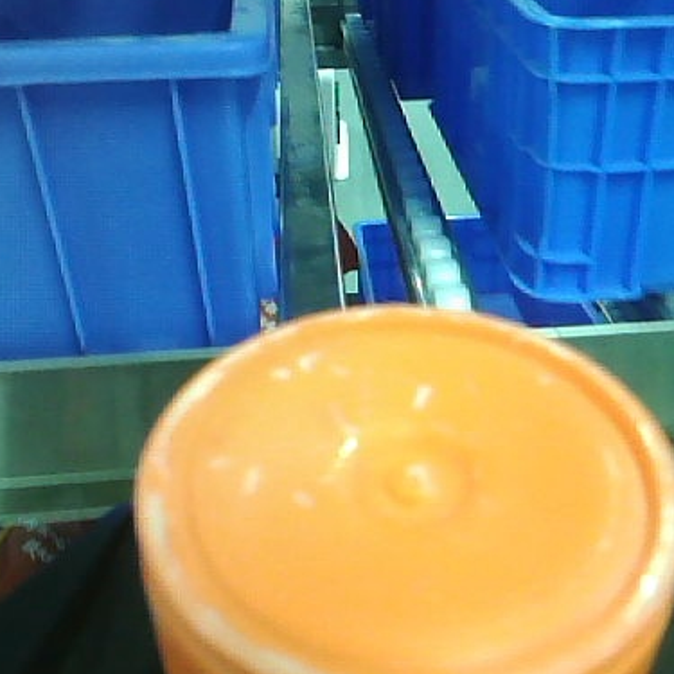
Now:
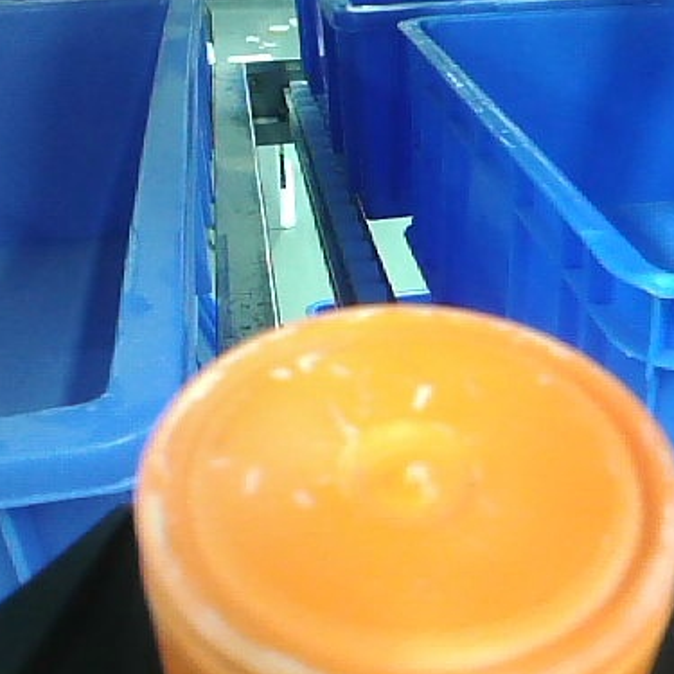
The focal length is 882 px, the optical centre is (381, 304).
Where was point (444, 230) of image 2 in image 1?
[455, 81]
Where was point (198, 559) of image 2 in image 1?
on the gripper
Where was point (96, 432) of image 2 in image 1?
[222, 43]
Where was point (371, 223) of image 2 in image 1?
[404, 104]
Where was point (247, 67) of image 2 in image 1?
[310, 0]
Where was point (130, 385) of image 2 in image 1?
[239, 31]
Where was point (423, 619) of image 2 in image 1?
moved
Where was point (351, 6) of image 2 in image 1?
out of view
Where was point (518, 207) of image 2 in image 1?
[493, 24]
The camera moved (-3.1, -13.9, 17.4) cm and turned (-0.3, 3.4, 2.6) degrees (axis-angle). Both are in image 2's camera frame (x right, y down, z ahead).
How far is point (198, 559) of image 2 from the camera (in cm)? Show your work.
Match in image 1: it moves with the camera, so can't triangulate
Depth by eye ≈ 7.4 cm
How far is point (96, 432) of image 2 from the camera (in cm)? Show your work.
Match in image 1: (222, 43)
Lens distortion: small
Without the rotation = (222, 43) rotated by (0.3, -3.4, -2.6) degrees = (155, 43)
Parallax in y = 43 − 432 = -389 px
Pixels from centre = 43 − 304 = -261 px
Depth = (focal length × move down − pixels from centre × move ahead) ÷ parallax = (882 × (-13.9) − (-261) × 17.4) ÷ (-389) = (-12259.8 − (-4541.4)) ÷ (-389) = -7718.4 ÷ (-389) = 19.8 cm
